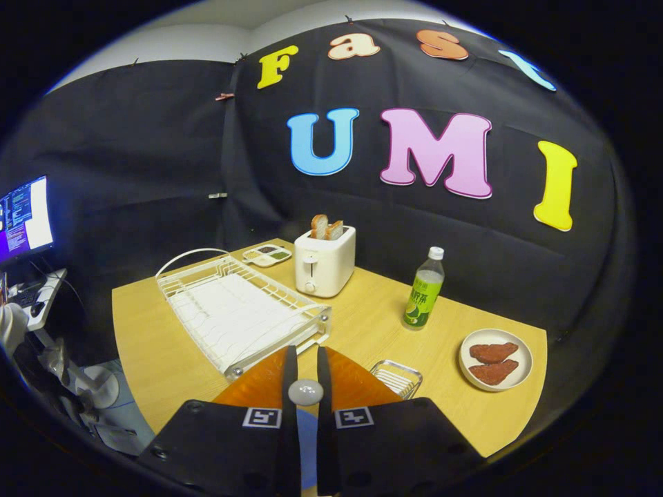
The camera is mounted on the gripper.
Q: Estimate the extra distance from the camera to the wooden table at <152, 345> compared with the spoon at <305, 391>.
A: I'd say 0.253 meters.
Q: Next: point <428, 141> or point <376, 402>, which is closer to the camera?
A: Point <376, 402> sits closer.
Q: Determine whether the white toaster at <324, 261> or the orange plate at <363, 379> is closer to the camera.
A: Going with the orange plate.
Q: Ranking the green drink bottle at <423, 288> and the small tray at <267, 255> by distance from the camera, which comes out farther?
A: The small tray is further away.
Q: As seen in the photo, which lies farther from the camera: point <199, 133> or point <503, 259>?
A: Point <199, 133>.
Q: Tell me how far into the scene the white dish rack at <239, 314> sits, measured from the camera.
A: It's roughly 0.475 meters from the lens.
